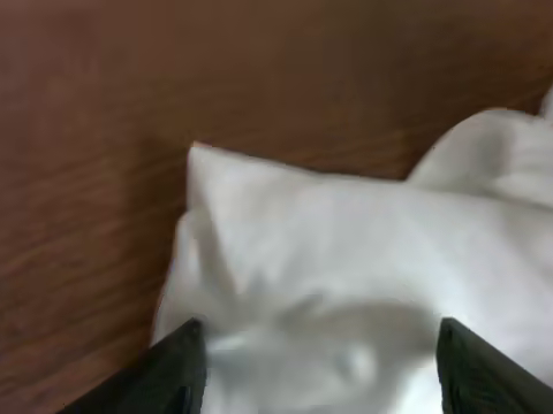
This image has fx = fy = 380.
### Is the white fabric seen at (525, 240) within a radius of 7 inches around the gripper fingertips?
Yes

